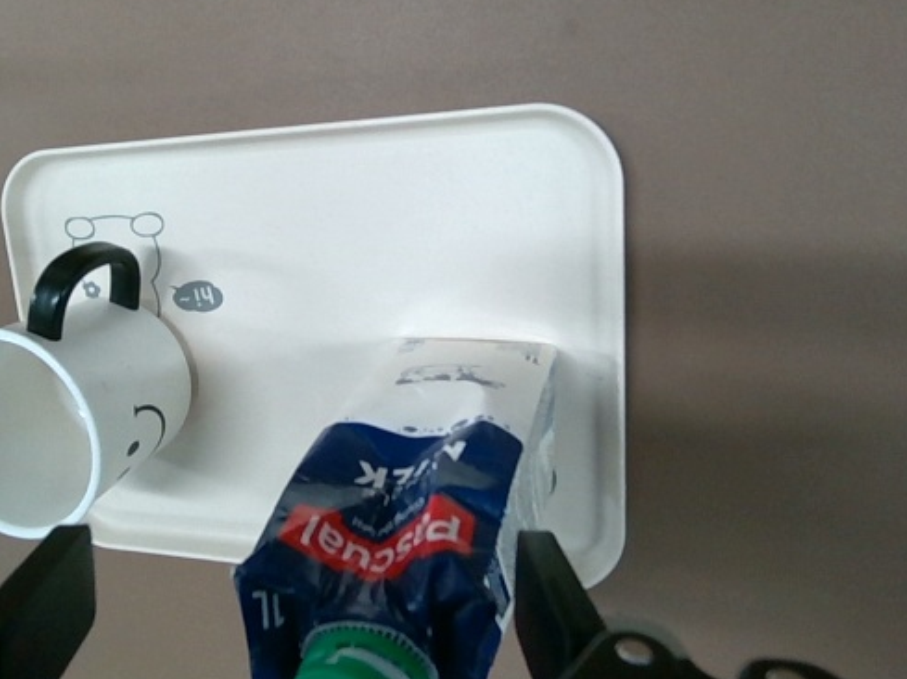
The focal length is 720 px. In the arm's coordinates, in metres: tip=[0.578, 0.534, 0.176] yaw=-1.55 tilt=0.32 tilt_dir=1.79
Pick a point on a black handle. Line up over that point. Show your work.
Black handle: pixel (76, 264)
Spot straight below the gripper: (344, 500)
Gap right in the picture ≈ -0.152 m
Gap up in the picture ≈ 0.043 m
Picture right, in the arm's axes = (cos(yaw), sin(yaw)) = (cos(-1.55), sin(-1.55)) = (0.021, -1.000)
Picture up, in the arm's axes = (-sin(yaw), cos(yaw)) = (1.000, 0.021)
Move = gap right × picture right + gap up × picture up = -0.152 × (0.021, -1.000) + 0.043 × (1.000, 0.021) = (0.040, 0.153) m
Target = tip + move = (0.578, 0.534) + (0.040, 0.153) = (0.618, 0.687) m
Distance to move = √(0.040² + 0.153²) = 0.158 m
Lined up before the move (within 0.02 m)? 0.158 ≥ 0.02, so no
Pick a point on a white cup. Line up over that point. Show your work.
White cup: pixel (39, 412)
Spot straight below the gripper: (344, 500)
Gap right in the picture ≈ -0.201 m
Gap up in the picture ≈ -0.037 m, ignoring height (the point only appears above the landing spot because of the viewpoint)
Picture right, in the arm's axes = (cos(yaw), sin(yaw)) = (cos(-1.55), sin(-1.55)) = (0.021, -1.000)
Picture up, in the arm's axes = (-sin(yaw), cos(yaw)) = (1.000, 0.021)
Move = gap right × picture right + gap up × picture up = -0.201 × (0.021, -1.000) + (-0.037) × (1.000, 0.021) = (-0.041, 0.200) m
Target = tip + move = (0.578, 0.534) + (-0.041, 0.200) = (0.537, 0.734) m
Distance to move = √((-0.041)² + 0.200²) = 0.204 m
Lined up before the move (within 0.02 m)? 0.204 ≥ 0.02, so no
